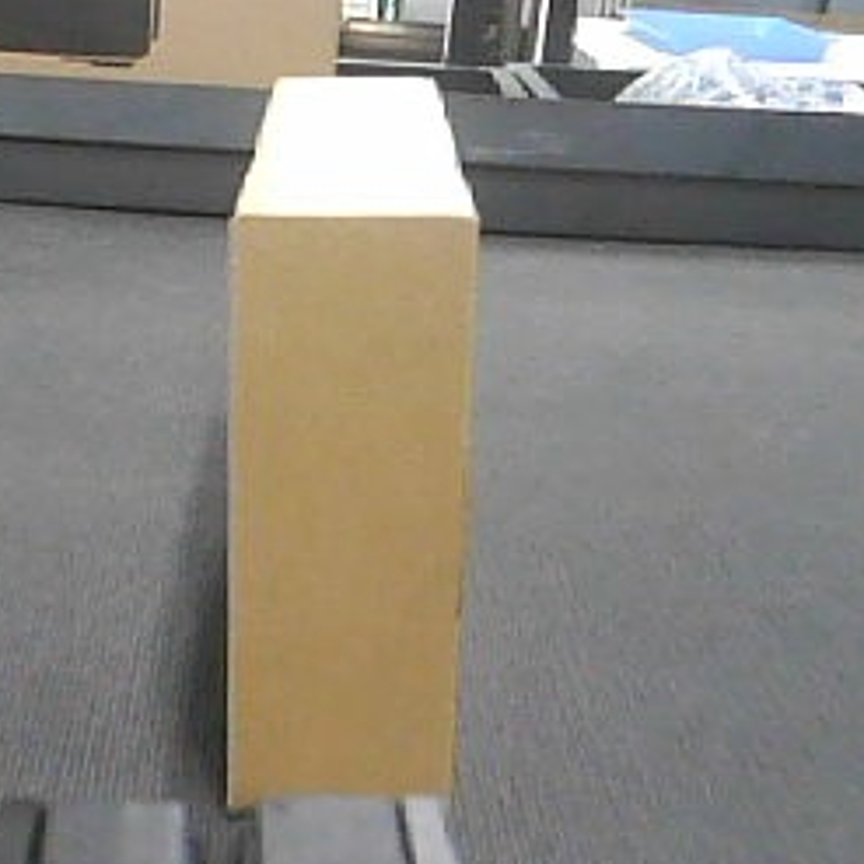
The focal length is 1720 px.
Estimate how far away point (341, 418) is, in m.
0.390
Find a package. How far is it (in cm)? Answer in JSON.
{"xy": [351, 445], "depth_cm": 39.2}
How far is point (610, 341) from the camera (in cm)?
85.0
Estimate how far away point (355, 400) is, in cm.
38.9
